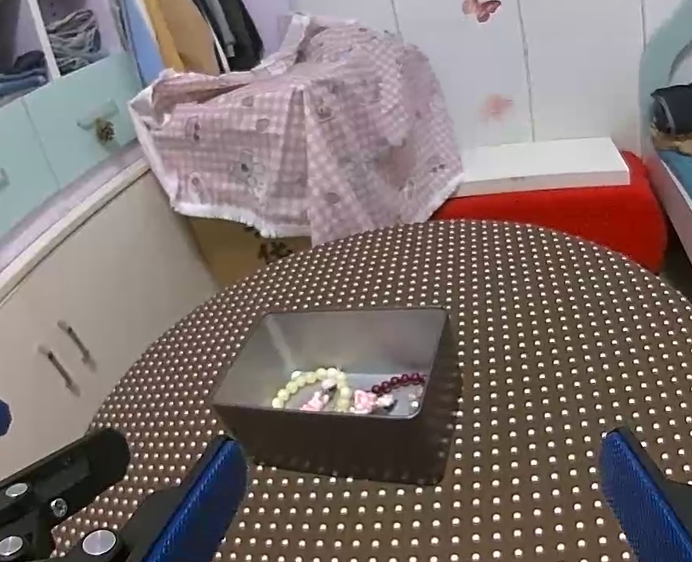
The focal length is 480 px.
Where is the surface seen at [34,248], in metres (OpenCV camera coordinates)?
(-0.647, -0.077, 0.852)

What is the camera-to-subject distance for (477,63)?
1446mm

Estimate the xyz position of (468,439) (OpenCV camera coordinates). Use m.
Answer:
(0.078, 0.103, 0.297)

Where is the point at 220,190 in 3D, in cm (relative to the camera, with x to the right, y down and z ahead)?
(-29.4, -20.9, 108.8)

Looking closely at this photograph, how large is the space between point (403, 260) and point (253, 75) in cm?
102.9

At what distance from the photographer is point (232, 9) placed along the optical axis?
1.360m

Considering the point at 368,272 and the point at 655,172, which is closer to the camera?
the point at 368,272

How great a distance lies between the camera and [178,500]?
0.081 metres

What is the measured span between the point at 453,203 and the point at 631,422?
3.886 ft

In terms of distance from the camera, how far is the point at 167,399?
1.418 feet

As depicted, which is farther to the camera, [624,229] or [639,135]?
[639,135]

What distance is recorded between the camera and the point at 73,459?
0.122m

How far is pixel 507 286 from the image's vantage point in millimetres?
417

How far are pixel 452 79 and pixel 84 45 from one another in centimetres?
114.5

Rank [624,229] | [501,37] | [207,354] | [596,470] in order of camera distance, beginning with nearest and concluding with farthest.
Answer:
1. [596,470]
2. [207,354]
3. [624,229]
4. [501,37]

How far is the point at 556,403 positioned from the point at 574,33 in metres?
1.438

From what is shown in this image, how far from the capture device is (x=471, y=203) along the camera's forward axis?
4.502 feet

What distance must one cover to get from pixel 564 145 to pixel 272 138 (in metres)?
1.016

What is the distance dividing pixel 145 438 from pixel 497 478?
303mm

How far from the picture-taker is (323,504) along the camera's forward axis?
0.290m

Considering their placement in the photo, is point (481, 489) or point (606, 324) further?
point (606, 324)

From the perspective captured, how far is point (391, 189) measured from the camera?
1208 millimetres

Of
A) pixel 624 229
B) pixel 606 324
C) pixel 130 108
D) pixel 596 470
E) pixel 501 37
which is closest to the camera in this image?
pixel 596 470
